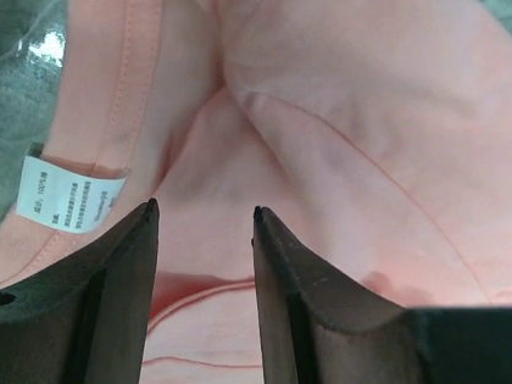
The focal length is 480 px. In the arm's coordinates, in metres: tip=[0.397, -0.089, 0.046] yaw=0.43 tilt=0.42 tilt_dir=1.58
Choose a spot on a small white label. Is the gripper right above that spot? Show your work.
Small white label: at (61, 199)
Where the gripper would land: (193, 167)
Gap right in the image ≈ -0.048 m
Gap up in the image ≈ -0.008 m
Image right, in the arm's axes = (cos(yaw), sin(yaw)) = (cos(0.43), sin(0.43)) = (0.909, 0.417)
Image up, in the arm's axes = (-sin(yaw), cos(yaw)) = (-0.417, 0.909)
Move = gap right × image right + gap up × image up = -0.048 × (0.909, 0.417) + (-0.008) × (-0.417, 0.909) = (-0.040, -0.027) m
Target = tip + move = (0.397, -0.089) + (-0.040, -0.027) = (0.357, -0.116) m
Length of the move = √((-0.040)² + (-0.027)²) = 0.048 m
Lined up (within 0.02 m)? 0.048 ≥ 0.02, so no
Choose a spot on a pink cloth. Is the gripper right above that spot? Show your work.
Pink cloth: at (272, 51)
Where the gripper would land: (193, 167)
Gap right in the image ≈ 0.027 m
Gap up in the image ≈ 0.043 m
Image right, in the arm's axes = (cos(yaw), sin(yaw)) = (cos(0.43), sin(0.43)) = (0.909, 0.417)
Image up, in the arm's axes = (-sin(yaw), cos(yaw)) = (-0.417, 0.909)
Move = gap right × image right + gap up × image up = 0.027 × (0.909, 0.417) + 0.043 × (-0.417, 0.909) = (0.007, 0.050) m
Target = tip + move = (0.397, -0.089) + (0.007, 0.050) = (0.404, -0.039) m
Length of the move = √(0.007² + 0.050²) = 0.050 m
Lined up (within 0.02 m)? 0.050 ≥ 0.02, so no
